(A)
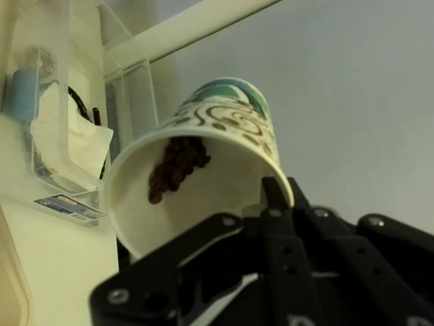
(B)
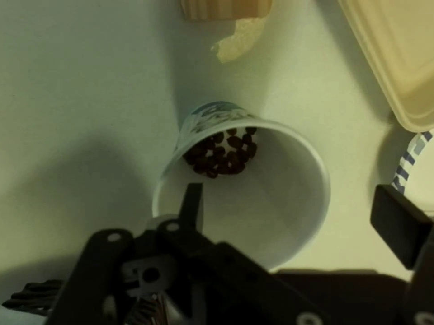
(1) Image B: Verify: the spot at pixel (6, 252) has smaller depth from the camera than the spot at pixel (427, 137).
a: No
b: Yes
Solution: a
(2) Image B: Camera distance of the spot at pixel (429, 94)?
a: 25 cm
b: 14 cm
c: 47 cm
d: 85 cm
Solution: a
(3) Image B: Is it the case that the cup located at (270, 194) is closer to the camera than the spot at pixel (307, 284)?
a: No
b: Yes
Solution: a
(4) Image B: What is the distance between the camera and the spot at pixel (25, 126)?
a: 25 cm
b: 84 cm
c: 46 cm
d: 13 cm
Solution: a
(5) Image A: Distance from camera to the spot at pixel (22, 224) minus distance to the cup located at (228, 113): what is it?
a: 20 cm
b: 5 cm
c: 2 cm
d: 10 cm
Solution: a
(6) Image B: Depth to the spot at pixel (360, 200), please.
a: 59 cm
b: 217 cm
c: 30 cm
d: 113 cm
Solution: c
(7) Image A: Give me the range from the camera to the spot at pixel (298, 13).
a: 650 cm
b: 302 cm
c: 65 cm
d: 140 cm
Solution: c
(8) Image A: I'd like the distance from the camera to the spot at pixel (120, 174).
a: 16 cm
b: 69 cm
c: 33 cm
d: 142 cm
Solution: a
